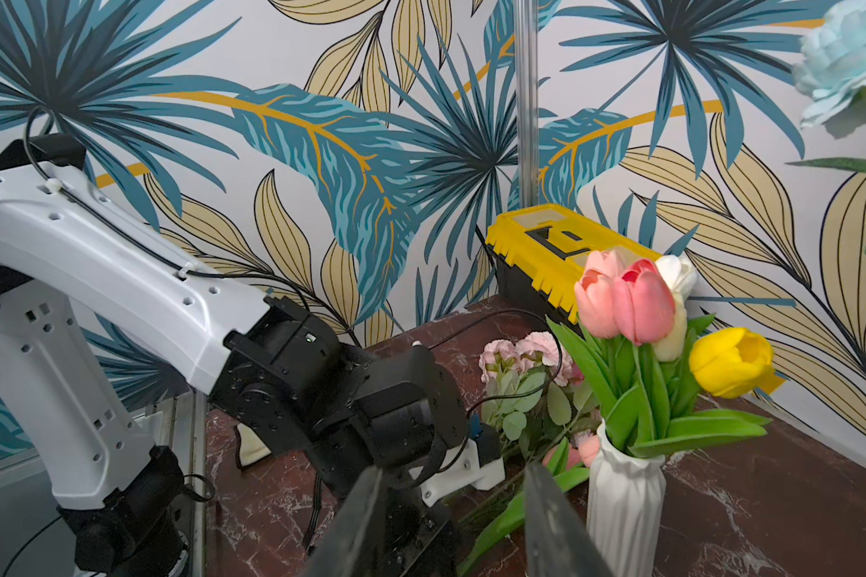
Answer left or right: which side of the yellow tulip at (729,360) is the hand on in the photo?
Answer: Left
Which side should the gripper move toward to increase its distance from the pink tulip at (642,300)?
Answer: Left
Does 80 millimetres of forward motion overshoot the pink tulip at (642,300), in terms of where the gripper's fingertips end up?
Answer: No
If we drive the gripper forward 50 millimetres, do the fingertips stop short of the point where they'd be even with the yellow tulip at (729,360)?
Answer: Yes
